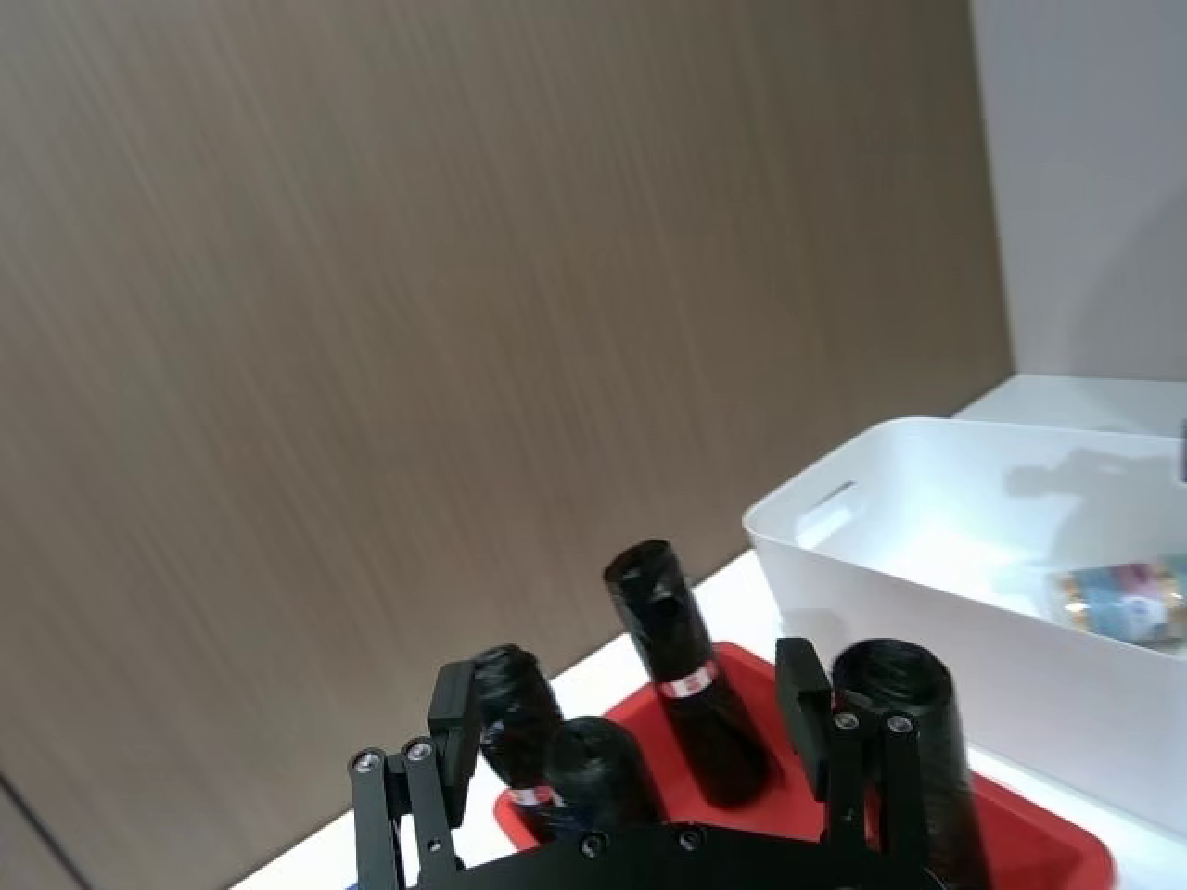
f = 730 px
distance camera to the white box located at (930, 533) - 598 millimeters
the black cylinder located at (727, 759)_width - 36 millimeters
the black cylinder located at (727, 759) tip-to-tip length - 159 millimeters
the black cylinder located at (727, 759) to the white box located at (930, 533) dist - 294 millimeters
